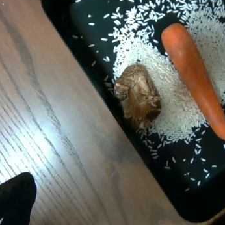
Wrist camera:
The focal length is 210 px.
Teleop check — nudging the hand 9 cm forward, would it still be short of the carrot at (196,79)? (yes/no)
yes
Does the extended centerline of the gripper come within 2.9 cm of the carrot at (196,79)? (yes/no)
no
